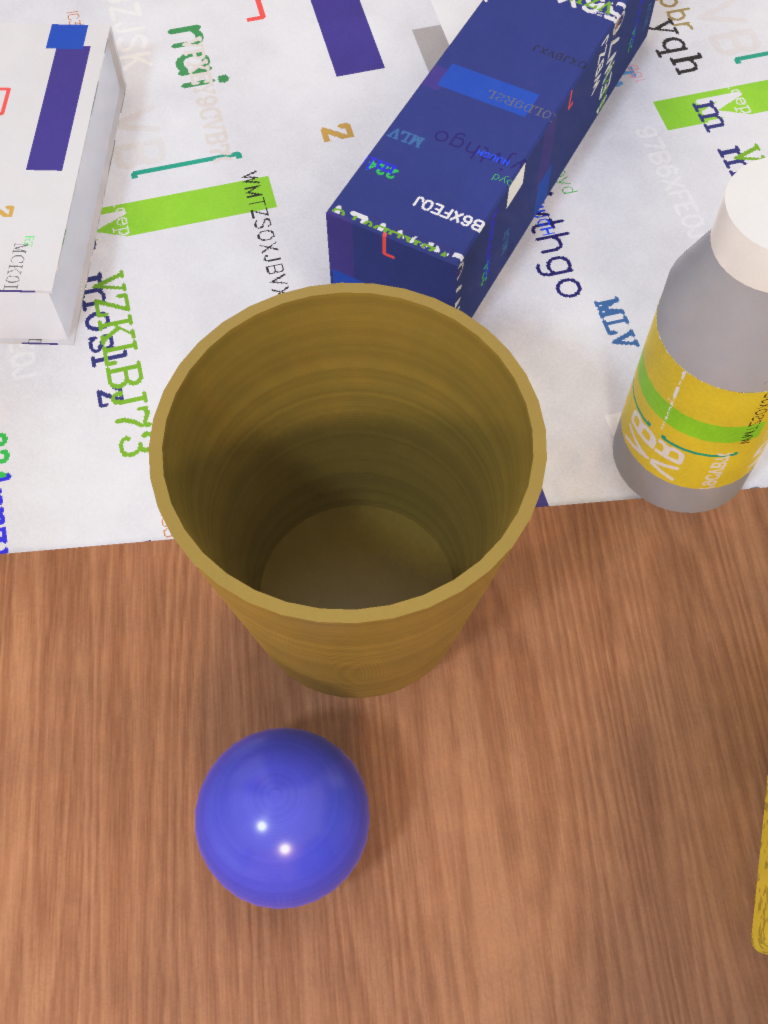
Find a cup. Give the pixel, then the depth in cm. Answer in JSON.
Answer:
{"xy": [349, 476], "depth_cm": 32.3}

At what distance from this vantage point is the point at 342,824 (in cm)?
25.9

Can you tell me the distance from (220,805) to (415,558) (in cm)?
9.9

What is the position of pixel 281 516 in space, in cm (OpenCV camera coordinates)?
(-3.0, 0.1, 32.2)

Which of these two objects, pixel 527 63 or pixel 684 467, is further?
pixel 527 63

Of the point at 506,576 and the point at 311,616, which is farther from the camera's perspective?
the point at 506,576

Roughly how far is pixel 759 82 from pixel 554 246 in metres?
0.117

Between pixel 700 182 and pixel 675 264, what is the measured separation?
0.449ft

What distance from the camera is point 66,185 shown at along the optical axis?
36.5 cm

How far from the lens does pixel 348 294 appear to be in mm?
267

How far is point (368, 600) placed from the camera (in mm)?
319

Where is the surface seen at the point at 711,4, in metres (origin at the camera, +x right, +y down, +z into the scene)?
(0.132, -0.204, 0.447)

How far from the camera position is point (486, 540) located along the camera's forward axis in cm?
28.4

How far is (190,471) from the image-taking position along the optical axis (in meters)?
0.265

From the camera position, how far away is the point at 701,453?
0.307 meters

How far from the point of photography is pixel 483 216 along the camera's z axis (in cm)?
33.7

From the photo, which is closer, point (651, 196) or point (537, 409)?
point (537, 409)

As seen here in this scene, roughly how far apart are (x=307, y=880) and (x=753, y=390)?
16.1 cm
